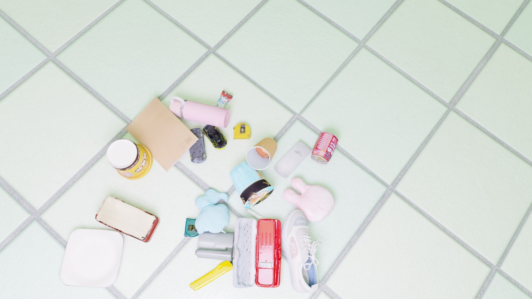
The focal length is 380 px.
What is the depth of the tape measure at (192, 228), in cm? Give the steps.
Edges: (191, 218), (191, 237)
Real size across the view ≈ 5.7 cm
Size in pixels = 237 - 218 = 19 px
Depth = focal length * real size / size in pixels = 380 * 5.7 / 19 = 114.0 cm
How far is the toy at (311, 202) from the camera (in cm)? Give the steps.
Edges: (291, 180), (328, 214)
Real size across the view ≈ 16.2 cm
Size in pixels = sqrt((328 - 291)^2 + (214 - 180)^2) = 50 px
Depth = focal length * real size / size in pixels = 380 * 16.2 / 50 = 123.1 cm
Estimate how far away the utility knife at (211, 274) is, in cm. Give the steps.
Edges: (190, 288), (231, 262)
Real size across the view ≈ 14.3 cm
Size in pixels = sqrt((231 - 190)^2 + (288 - 262)^2) = 49 px
Depth = focal length * real size / size in pixels = 380 * 14.3 / 49 = 110.9 cm
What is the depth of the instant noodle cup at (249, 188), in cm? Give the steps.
Edges: (240, 163), (261, 201)
Real size across the view ≈ 13.7 cm
Size in pixels = sqrt((261 - 240)^2 + (201 - 163)^2) = 43 px
Depth = focal length * real size / size in pixels = 380 * 13.7 / 43 = 121.1 cm
